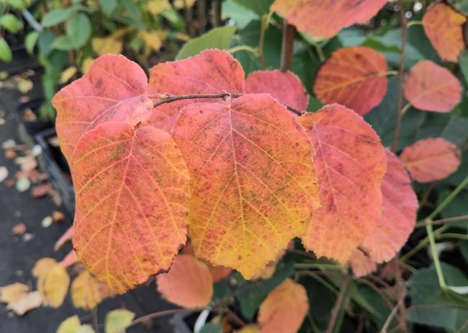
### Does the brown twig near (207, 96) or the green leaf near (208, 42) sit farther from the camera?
green leaf

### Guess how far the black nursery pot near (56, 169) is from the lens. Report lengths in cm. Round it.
104

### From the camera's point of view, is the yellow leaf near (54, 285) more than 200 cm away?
no

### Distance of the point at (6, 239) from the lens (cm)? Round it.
103

